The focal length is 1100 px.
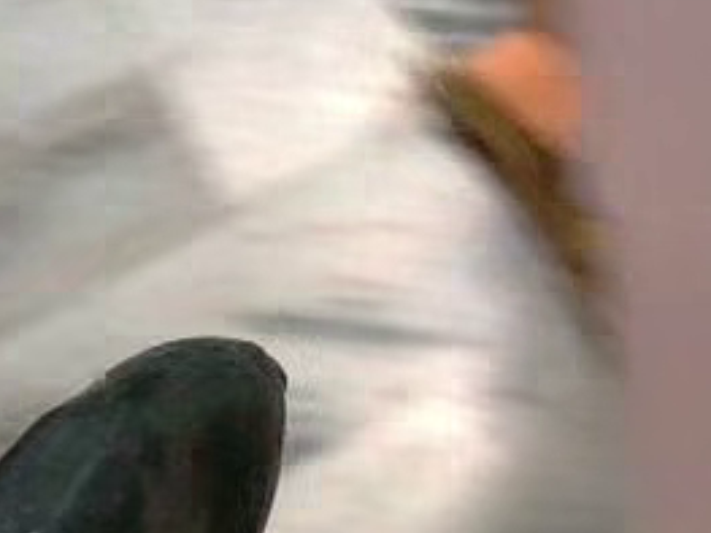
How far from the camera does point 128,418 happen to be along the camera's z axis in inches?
3.20

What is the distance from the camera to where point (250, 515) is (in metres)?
0.097

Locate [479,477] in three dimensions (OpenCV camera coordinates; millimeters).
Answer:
(105, 179, 917)

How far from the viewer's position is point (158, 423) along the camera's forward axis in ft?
0.270

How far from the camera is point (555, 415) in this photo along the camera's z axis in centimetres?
93.4

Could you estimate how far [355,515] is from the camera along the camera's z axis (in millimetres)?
928

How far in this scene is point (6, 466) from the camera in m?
0.076

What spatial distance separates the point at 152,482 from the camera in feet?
0.253

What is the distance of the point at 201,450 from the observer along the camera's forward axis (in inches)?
3.37

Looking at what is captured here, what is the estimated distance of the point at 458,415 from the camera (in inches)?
37.82
